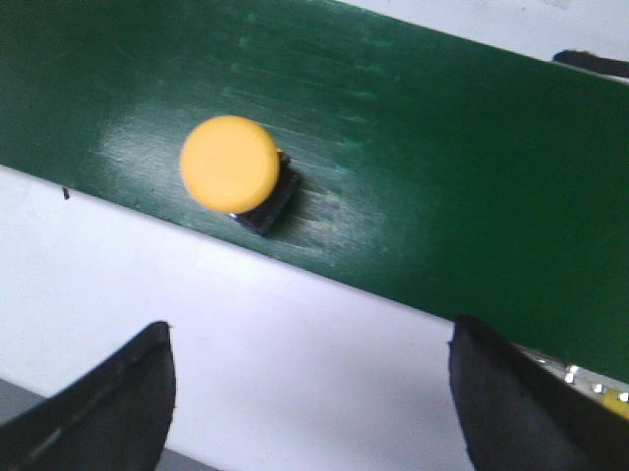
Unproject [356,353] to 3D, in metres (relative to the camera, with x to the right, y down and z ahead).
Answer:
(0.029, 0.084, 0.314)

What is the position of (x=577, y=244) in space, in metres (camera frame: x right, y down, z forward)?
(0.136, 0.011, 0.250)

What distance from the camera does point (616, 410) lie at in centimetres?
25.5

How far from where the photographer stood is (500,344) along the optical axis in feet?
0.32

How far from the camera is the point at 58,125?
0.864 ft

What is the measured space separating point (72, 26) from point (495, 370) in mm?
280

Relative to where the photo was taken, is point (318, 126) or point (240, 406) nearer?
point (318, 126)

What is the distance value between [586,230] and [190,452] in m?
0.27

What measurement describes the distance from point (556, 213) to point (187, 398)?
246 millimetres

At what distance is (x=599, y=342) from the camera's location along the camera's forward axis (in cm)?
24.5

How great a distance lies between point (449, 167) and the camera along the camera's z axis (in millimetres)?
256

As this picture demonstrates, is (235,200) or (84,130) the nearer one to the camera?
(235,200)

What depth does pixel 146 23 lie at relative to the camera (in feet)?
0.88

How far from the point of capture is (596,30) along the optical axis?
33.2 cm

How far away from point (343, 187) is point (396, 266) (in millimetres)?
50

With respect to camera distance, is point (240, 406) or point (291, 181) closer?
point (291, 181)

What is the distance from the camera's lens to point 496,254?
0.824ft

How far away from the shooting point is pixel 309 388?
312 mm

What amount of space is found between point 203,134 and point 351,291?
0.559 feet

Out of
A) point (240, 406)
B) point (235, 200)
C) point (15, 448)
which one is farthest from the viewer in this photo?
point (240, 406)

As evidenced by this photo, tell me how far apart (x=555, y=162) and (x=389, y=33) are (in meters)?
0.11

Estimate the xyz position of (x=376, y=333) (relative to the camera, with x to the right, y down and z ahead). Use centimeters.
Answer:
(4.3, 7.1, 31.5)

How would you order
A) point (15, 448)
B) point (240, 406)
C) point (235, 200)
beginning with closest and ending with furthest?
point (15, 448) → point (235, 200) → point (240, 406)
